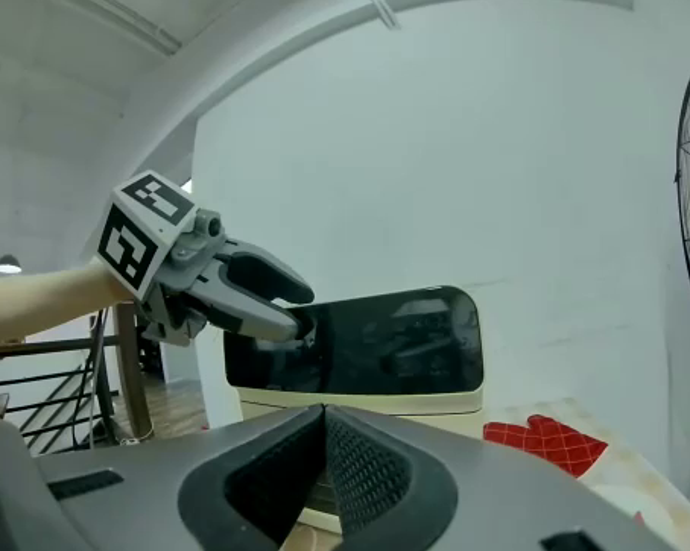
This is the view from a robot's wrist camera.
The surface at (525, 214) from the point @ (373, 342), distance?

0.504 m

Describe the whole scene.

A cream appliance with a dark glossy front panel stands against a pale wall, with a red quilted mitt on the table to its right. An arm reaches in from the left with a grey gripper that carries black-and-white square markers, and the jaws of another gripper fill the bottom of the view. Dark railings and a wooden floor can be seen in the background at the left.

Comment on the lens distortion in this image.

Strong wide-angle, fisheye-like curvature.

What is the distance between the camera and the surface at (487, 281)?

0.460 m

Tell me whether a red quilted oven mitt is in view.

Yes, a red quilted mitt is lying on the table at the right.

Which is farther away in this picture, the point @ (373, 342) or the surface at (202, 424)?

the surface at (202, 424)

